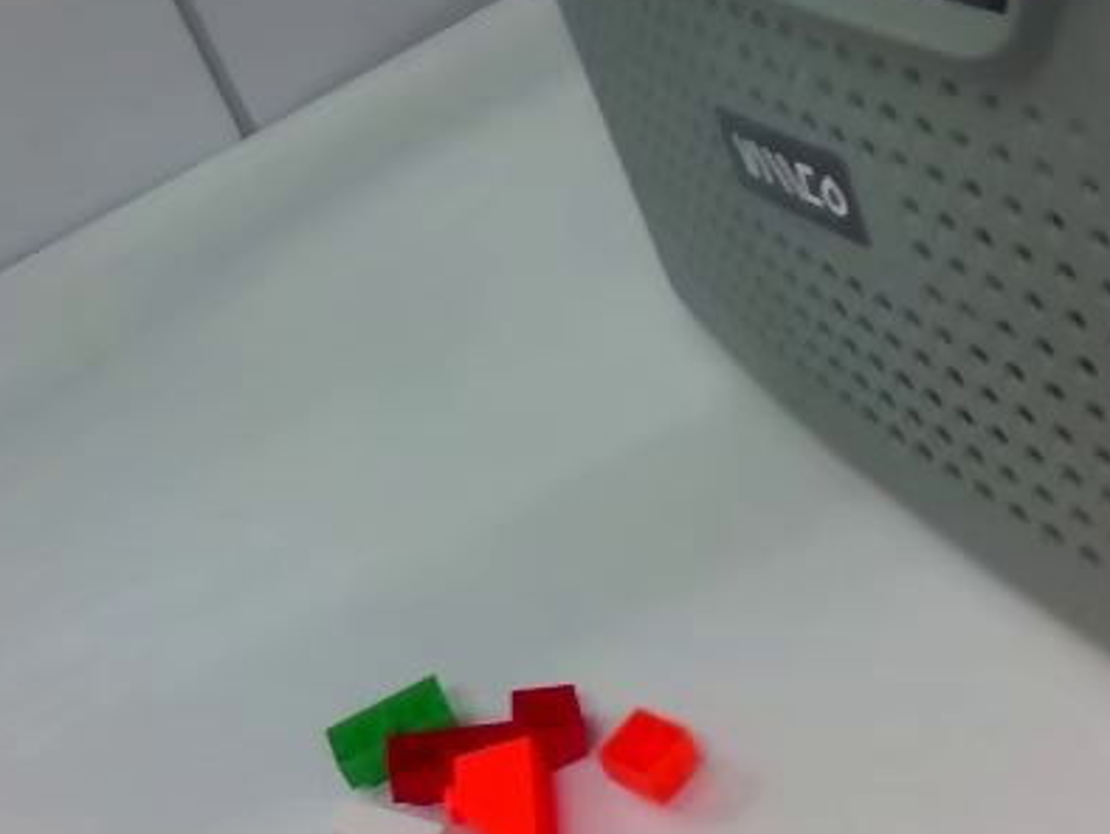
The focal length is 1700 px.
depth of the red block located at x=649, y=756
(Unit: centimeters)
approximately 38.0 centimetres
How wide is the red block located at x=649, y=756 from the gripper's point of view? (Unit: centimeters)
approximately 1.8 centimetres
